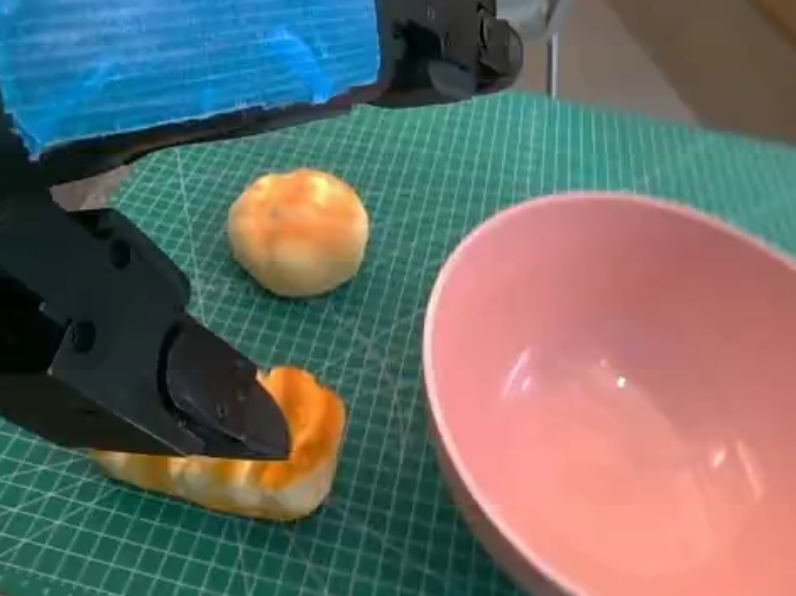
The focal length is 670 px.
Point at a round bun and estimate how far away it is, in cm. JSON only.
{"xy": [298, 223], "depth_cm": 35.0}
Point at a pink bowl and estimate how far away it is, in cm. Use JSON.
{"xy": [673, 428], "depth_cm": 32.7}
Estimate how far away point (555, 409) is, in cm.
32.9
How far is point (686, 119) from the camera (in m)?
1.880
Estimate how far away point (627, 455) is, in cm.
31.6
